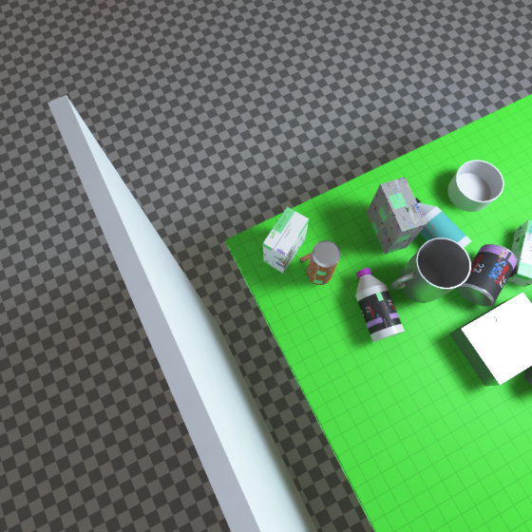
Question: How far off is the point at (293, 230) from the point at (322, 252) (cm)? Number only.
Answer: 8

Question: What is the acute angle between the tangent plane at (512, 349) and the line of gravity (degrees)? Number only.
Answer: 90

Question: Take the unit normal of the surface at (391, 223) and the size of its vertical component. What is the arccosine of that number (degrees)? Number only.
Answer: 89

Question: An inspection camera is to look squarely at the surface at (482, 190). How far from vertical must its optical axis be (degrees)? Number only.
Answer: 0

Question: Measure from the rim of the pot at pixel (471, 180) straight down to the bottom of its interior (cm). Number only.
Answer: 5

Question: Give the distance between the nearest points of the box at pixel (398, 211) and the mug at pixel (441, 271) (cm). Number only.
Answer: 3

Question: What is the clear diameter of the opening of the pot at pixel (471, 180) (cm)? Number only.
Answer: 10

